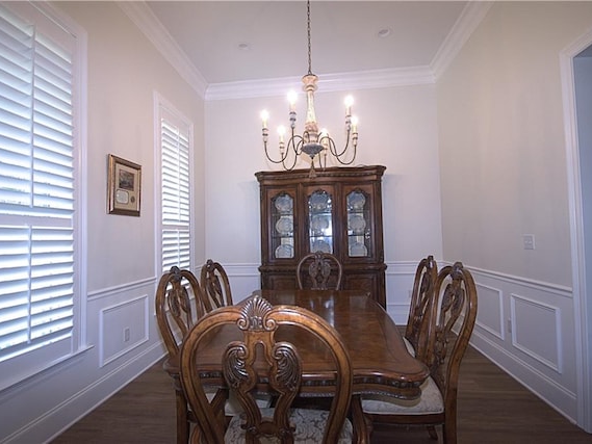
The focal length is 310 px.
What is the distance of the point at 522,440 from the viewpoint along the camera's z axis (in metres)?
1.78

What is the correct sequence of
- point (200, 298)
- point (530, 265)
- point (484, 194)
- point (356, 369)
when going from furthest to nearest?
point (484, 194) > point (530, 265) > point (200, 298) > point (356, 369)

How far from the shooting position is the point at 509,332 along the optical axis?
2.60 meters

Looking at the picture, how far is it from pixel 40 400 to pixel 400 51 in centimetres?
437

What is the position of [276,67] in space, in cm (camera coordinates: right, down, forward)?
(-24, -189, 378)

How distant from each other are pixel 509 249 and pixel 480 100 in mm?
1425

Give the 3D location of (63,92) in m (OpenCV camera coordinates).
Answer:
(-1.49, -0.84, 1.99)

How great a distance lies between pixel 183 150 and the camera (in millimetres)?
3654

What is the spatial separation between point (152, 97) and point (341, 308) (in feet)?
8.73

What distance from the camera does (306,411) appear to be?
126cm

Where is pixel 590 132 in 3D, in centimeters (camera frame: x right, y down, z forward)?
(178, -54, 187)

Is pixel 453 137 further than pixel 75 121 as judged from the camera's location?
Yes

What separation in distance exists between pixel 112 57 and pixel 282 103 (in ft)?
7.05

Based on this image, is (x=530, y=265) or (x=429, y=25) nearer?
(x=530, y=265)

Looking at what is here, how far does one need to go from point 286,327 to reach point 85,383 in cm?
160

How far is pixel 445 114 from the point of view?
3.72m

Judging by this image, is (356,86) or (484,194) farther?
(356,86)

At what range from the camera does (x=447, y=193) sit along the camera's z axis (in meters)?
3.74

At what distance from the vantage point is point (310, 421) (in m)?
1.19

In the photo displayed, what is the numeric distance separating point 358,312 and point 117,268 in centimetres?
190

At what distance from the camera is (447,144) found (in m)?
3.69

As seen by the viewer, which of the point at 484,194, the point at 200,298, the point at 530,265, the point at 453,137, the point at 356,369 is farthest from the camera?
the point at 453,137

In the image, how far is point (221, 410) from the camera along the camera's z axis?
1.30 metres
